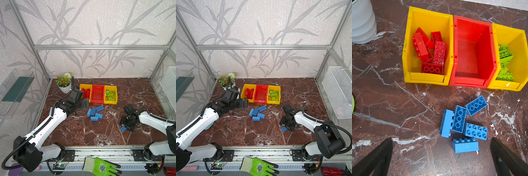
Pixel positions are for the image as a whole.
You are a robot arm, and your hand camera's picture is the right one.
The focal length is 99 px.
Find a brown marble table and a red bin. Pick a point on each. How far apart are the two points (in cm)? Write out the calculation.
Brown marble table: pixel (377, 76), depth: about 28.0 cm
Red bin: pixel (467, 83), depth: about 28.7 cm
Gap in the image plane: about 25.7 cm
Depth gap = 28.7 - 28.0 = 0.7 cm
Total distance = sqrt(gap in the image plane^2 + depth gap^2) = sqrt(25.7^2 + 0.7^2) = 25.7 cm
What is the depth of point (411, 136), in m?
0.262
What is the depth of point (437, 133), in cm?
27.5
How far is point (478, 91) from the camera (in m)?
0.328
